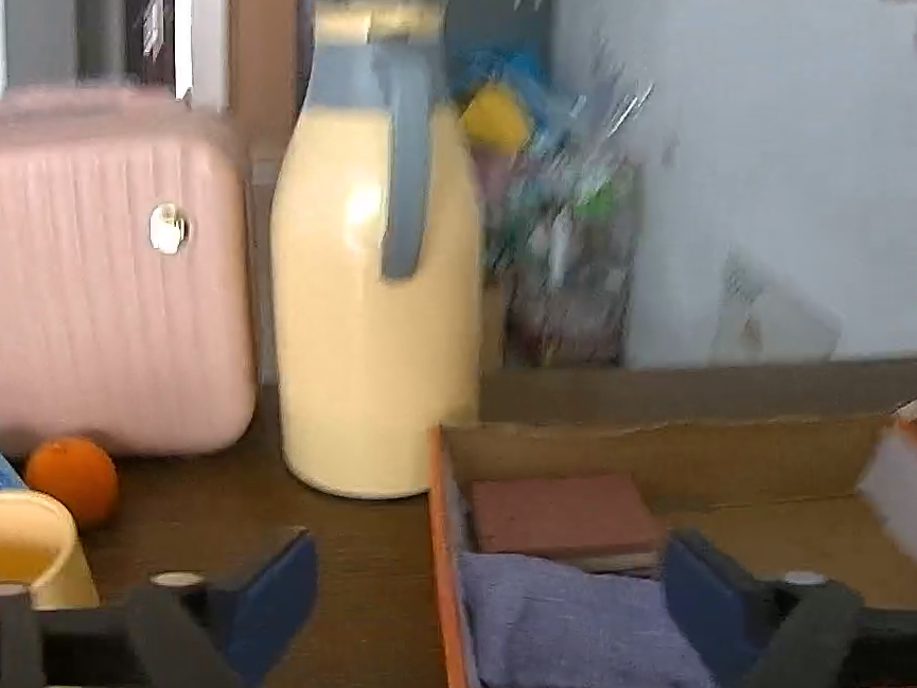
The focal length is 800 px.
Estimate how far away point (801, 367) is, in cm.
75.1
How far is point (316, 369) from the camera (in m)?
0.496
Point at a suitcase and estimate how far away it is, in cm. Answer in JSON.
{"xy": [47, 275], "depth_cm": 45.6}
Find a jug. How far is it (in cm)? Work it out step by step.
Pixel: (374, 275)
Opposite edges: (272, 249), (481, 249)
Size in the image = 481 - 272 = 209 px
True size: about 13.2 cm
Depth = focal length * true size / size in the image = 800 * 13.2 / 209 = 50.5 cm
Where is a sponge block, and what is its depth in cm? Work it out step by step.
Pixel: (562, 515)
Opposite edges: (472, 520), (653, 514)
Size in the image = sqrt((653 - 472)^2 + (520 - 514)^2) = 181 px
True size: about 11.1 cm
Depth = focal length * true size / size in the image = 800 * 11.1 / 181 = 49.1 cm
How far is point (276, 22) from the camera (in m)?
4.541
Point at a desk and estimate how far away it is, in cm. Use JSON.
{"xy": [339, 593], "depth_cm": 43.9}
